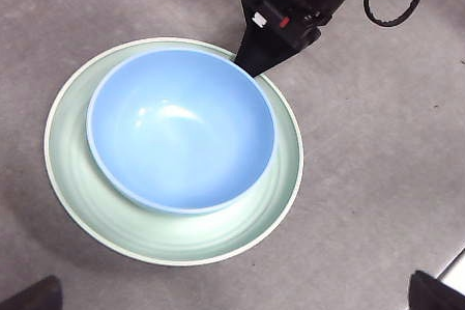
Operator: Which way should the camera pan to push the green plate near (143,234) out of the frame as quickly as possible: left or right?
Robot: Right
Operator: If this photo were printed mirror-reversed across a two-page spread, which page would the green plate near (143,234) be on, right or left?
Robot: Right
